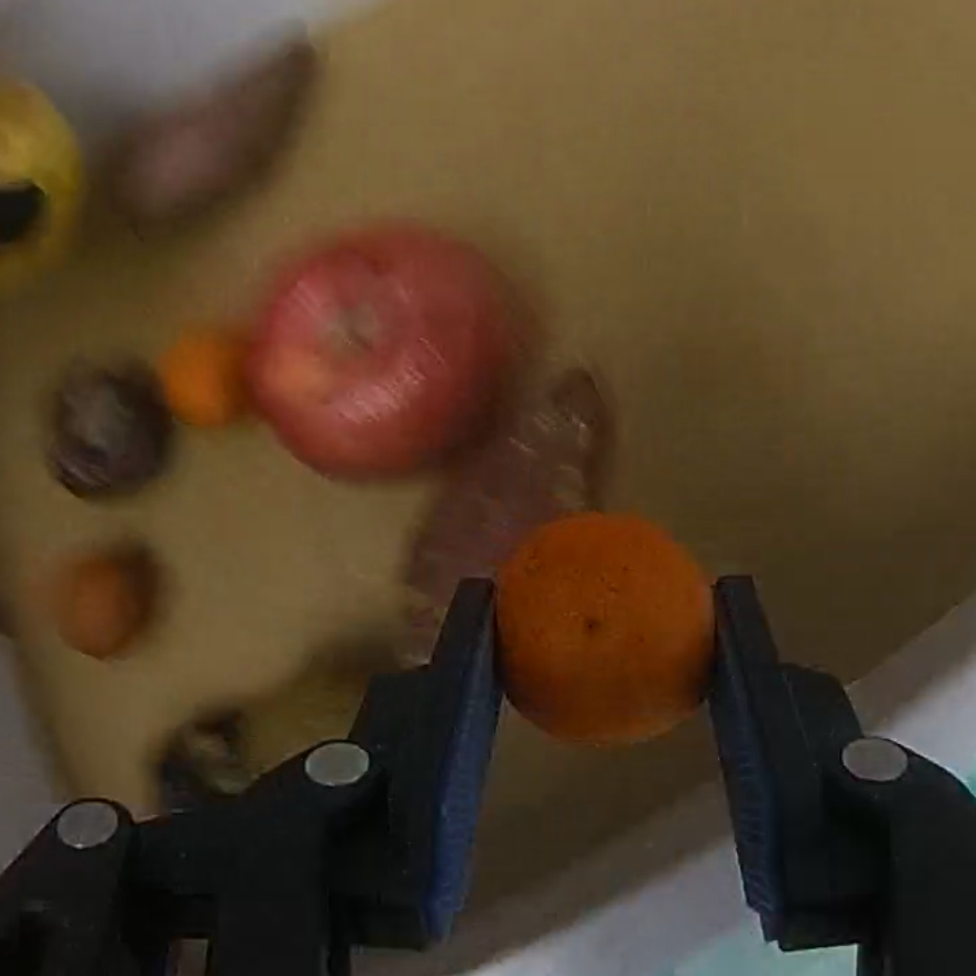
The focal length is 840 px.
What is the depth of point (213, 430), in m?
0.24
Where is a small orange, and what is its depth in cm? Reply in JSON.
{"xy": [605, 628], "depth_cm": 10.5}
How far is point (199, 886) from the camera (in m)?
0.06
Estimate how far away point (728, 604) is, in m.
0.11
